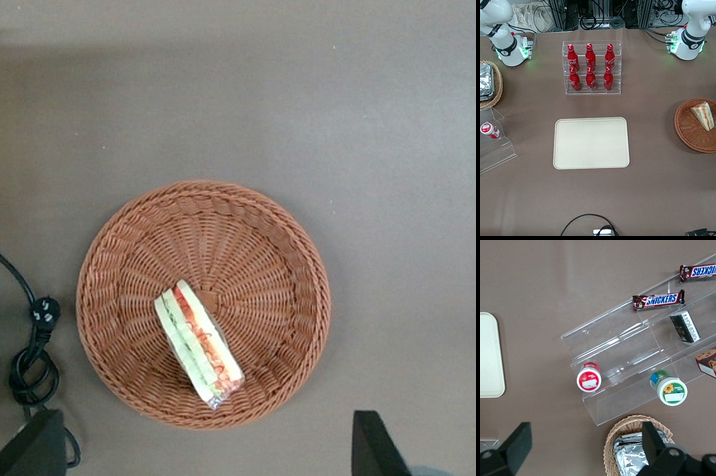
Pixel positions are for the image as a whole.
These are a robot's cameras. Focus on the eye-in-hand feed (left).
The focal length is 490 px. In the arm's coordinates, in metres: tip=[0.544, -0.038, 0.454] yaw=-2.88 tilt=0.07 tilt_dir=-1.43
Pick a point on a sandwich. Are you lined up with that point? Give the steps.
Sandwich: at (200, 343)
Going straight down, the gripper lands at: (234, 268)
Error right in the image: about -0.037 m
Error up in the image: about -0.073 m
Image right, in the arm's axes = (cos(yaw), sin(yaw)) = (cos(-2.88), sin(-2.88)) = (-0.966, -0.259)
Image up, in the arm's axes = (-sin(yaw), cos(yaw)) = (0.259, -0.966)
Move = error right * image right + error up * image up = -0.037 * (-0.966, -0.259) + (-0.073) * (0.259, -0.966) = (0.017, 0.080) m
Goal = tip + move = (0.544, -0.038) + (0.017, 0.080) = (0.561, 0.042) m
Distance to move = sqrt(0.017^2 + 0.080^2) = 0.082 m
Lined up (within 0.02 m)? 0.082 >= 0.02, so no
